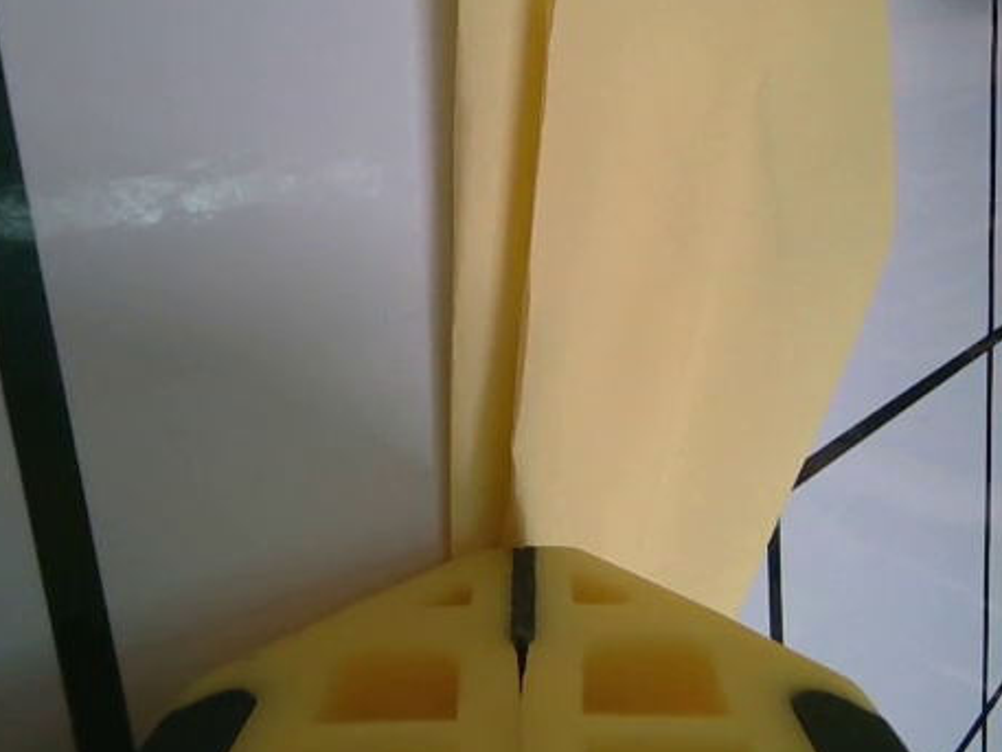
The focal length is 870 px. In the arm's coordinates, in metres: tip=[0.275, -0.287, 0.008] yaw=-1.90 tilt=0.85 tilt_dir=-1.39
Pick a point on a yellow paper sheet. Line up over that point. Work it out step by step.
Yellow paper sheet: at (676, 150)
Spot straight below the gripper: (498, 582)
Offset right in the image ≈ 0.030 m
Offset up in the image ≈ 0.048 m
Image right, in the arm's axes = (cos(yaw), sin(yaw)) = (cos(-1.90), sin(-1.90)) = (-0.323, -0.946)
Image up, in the arm's axes = (-sin(yaw), cos(yaw)) = (0.946, -0.323)
Move = offset right · image right + offset up · image up = 0.030 · (-0.323, -0.946) + 0.048 · (0.946, -0.323) = (0.036, -0.044) m
Target = tip + move = (0.275, -0.287) + (0.036, -0.044) = (0.311, -0.331) m
Length of the move = √(0.036² + (-0.044)²) = 0.057 m
Lined up before moving (within 0.02 m)? 0.057 ≥ 0.02, so no
